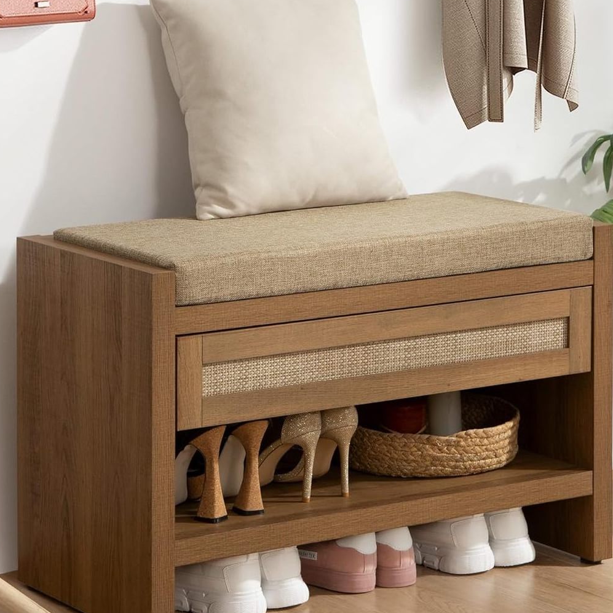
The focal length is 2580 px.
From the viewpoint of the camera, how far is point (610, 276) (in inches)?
191

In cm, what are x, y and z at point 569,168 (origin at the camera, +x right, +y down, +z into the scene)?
(59, -31, 580)

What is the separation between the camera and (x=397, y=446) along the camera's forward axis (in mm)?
4813

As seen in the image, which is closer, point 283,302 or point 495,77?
point 283,302

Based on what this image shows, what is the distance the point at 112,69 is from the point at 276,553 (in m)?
0.98

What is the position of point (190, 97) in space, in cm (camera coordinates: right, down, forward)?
(-21, -38, 473)

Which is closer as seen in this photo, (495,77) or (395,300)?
(395,300)

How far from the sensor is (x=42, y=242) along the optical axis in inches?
177

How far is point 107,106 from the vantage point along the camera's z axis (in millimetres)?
4822

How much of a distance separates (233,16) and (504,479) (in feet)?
3.29

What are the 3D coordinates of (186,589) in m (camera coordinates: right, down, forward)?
(-0.21, 0.49, 4.47)

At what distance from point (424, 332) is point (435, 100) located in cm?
106

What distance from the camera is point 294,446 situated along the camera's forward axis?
16.1 ft

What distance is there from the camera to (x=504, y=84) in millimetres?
5297

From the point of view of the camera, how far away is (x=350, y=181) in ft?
16.0

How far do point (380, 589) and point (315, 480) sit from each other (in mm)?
274

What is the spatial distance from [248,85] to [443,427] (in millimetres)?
770

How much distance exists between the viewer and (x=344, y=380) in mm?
4412

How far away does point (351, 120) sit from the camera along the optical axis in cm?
486

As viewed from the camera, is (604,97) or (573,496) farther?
(604,97)

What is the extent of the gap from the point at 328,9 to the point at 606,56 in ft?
3.60
